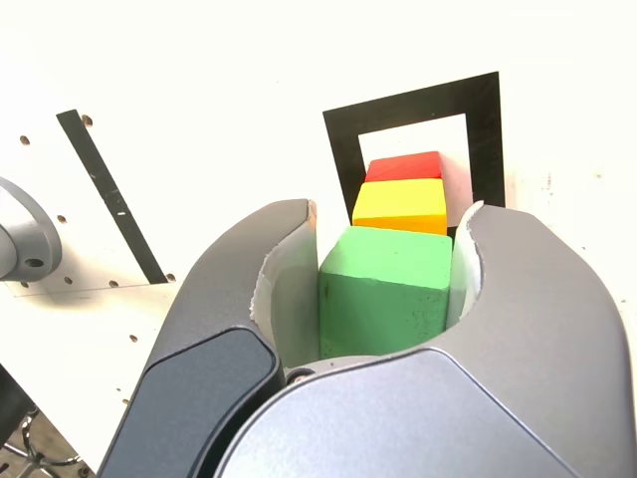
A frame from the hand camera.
- dist the surface at (250, 206) to the surface at (363, 29): 13.5 cm.
- 3D dist the surface at (218, 192) to the surface at (587, 108): 22.8 cm.
- the surface at (363, 29) depth (from camera): 20.6 cm.
